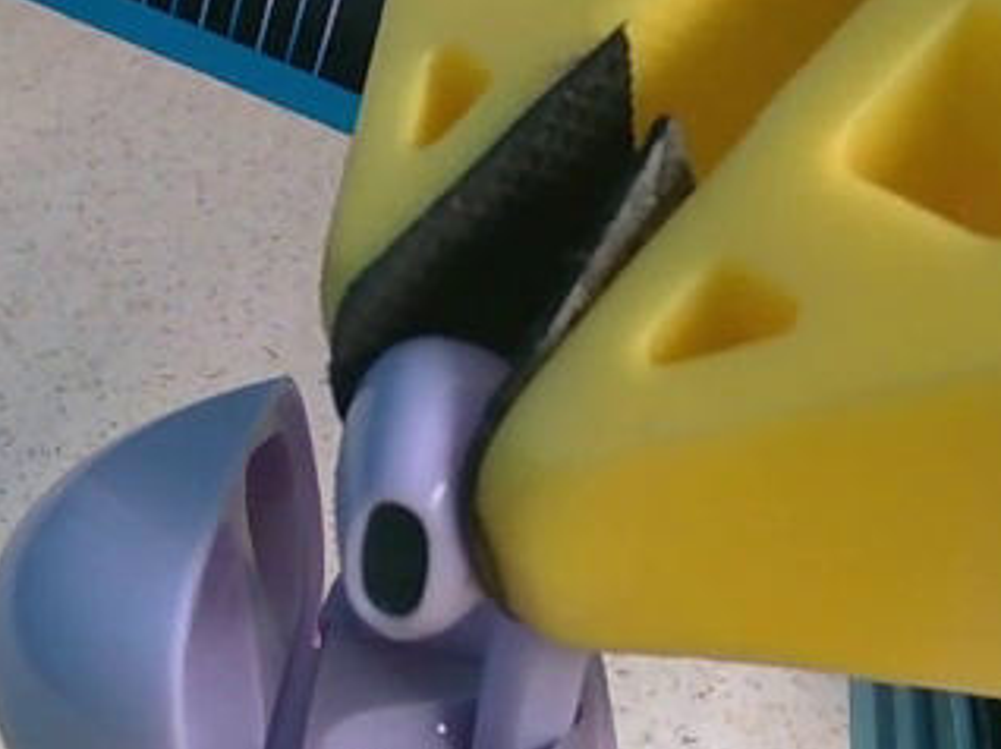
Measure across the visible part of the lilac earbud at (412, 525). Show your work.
Actual size ≈ 1.5 cm
Edges: (403, 641), (428, 337)
Size in pixels = √((428 − 403)² + (641 − 337)²) = 305 px
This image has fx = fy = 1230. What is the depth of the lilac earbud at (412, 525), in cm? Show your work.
Distance = focal length × actual size ÷ size in pixels = 1230 × 1.5 ÷ 305 = 6.0 cm
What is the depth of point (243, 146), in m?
0.61
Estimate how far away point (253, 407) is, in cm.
8.0
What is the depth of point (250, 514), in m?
0.08
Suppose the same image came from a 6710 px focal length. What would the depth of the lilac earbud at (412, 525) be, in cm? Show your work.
Distance = focal length × actual size ÷ size in pixels = 6710 × 1.5 ÷ 305 = 33.0 cm
